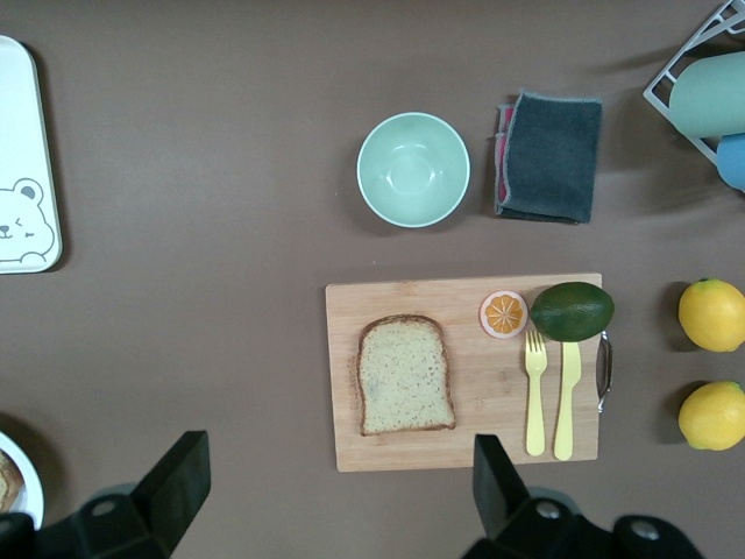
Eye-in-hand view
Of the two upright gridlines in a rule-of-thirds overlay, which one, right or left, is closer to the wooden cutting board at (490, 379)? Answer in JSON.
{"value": "right"}
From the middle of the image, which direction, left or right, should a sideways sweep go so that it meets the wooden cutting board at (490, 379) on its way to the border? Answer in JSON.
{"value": "right"}
